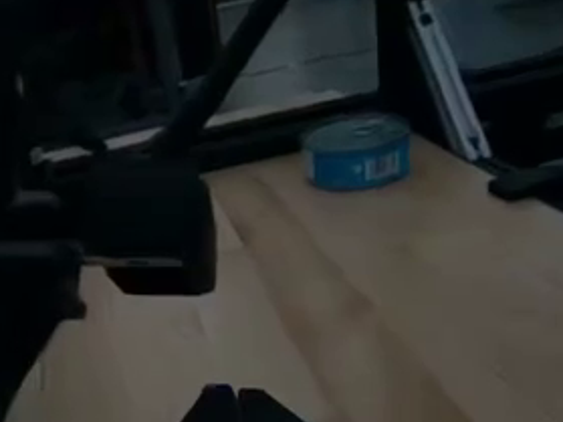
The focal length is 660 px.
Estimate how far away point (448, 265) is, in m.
0.383
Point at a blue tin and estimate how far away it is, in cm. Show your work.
Position in the image: (356, 150)
Endpoints: (306, 160), (408, 146)
Size in the image = sqrt((408 - 306)^2 + (160 - 146)^2) = 103 px
True size ≈ 7.7 cm
Distance from the camera = focal length * true size / size in the image = 660 * 7.7 / 103 = 49.3 cm
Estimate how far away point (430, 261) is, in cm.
38.9
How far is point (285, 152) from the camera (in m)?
0.605
